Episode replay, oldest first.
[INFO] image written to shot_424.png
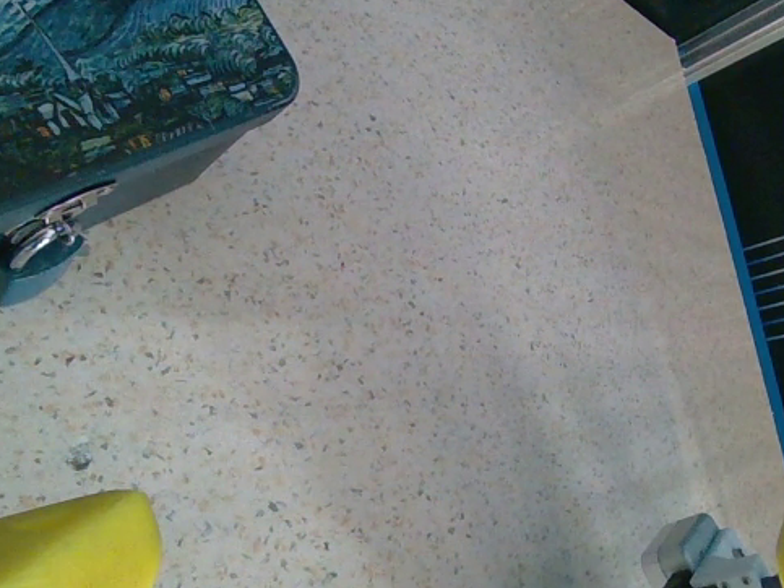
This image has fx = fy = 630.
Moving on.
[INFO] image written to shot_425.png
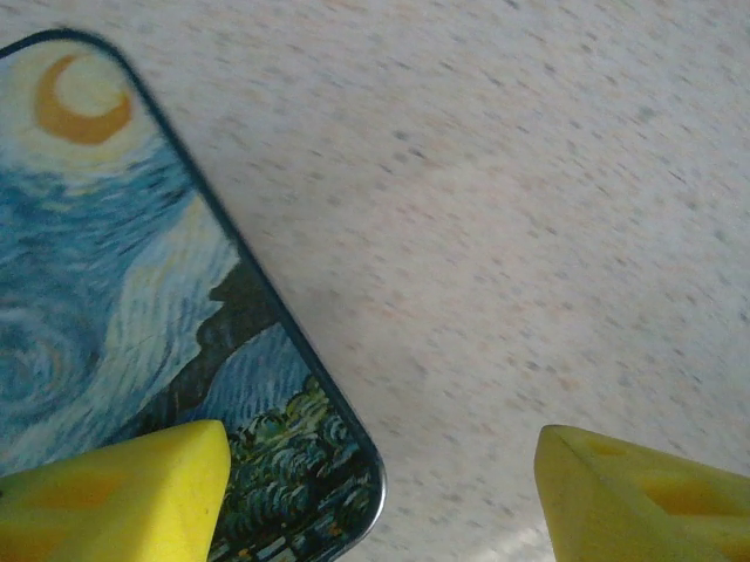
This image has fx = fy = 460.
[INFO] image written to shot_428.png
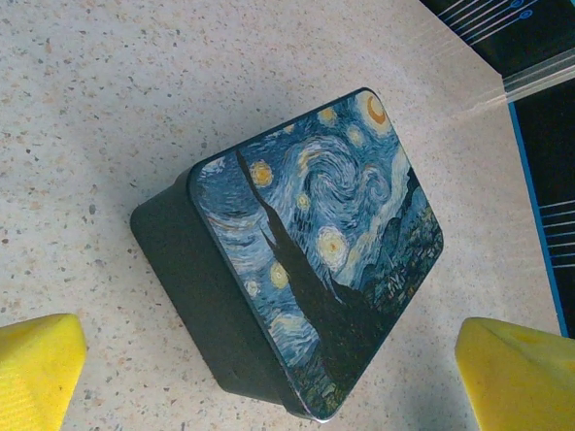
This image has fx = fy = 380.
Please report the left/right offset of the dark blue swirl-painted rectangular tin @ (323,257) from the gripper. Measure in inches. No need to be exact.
right: 1 inch
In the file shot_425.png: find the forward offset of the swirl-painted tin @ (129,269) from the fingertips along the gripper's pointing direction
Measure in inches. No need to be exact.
about 3 inches
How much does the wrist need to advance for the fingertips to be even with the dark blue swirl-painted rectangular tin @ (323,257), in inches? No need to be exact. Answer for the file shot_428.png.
about 4 inches
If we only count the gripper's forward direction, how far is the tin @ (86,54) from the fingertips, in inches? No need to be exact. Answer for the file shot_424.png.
about 4 inches
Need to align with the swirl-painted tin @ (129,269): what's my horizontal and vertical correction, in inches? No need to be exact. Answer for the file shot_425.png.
left: 4 inches, up: 0 inches
